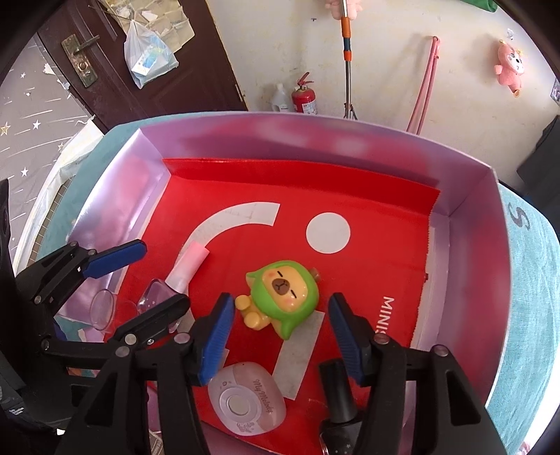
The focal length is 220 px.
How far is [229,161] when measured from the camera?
16.2cm

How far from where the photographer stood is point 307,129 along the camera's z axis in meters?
0.12

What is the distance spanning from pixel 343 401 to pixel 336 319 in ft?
0.17

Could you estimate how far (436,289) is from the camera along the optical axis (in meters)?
0.12

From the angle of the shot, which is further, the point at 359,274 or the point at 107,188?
the point at 107,188

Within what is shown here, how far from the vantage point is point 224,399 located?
3.95 inches

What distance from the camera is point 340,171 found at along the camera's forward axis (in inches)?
5.51

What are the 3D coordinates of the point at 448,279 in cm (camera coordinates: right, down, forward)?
(12.0, 2.6, 11.8)

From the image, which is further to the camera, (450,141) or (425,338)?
(450,141)

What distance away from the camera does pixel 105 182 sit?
15.3cm

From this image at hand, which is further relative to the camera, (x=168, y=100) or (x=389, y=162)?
(x=168, y=100)

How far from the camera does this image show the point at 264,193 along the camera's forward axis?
6.86 inches

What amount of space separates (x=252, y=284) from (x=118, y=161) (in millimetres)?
186

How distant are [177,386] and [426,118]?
1245 millimetres

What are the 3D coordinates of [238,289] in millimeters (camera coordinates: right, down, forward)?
(-30, 33, 151)

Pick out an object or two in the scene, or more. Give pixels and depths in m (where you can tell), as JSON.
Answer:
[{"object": "pale pink oval case", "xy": [245, 403], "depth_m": 0.097}, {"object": "teal rug", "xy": [532, 298]}]

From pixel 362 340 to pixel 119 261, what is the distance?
0.17m

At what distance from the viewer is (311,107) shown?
95.6 centimetres
